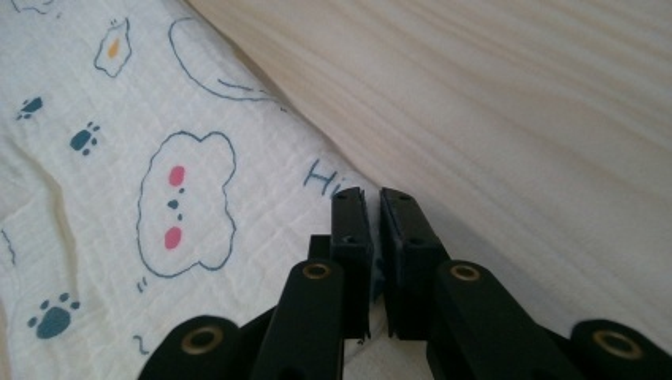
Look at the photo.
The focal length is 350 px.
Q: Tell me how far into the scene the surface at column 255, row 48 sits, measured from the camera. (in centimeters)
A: About 15.8cm.
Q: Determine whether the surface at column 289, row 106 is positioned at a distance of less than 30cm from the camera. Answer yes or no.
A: Yes.
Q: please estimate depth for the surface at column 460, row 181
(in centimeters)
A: About 11.6cm.
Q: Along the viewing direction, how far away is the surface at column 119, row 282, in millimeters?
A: About 119mm.
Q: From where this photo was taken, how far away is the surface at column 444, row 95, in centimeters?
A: About 12.8cm.
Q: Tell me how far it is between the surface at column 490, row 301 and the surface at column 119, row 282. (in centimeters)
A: About 11.8cm.
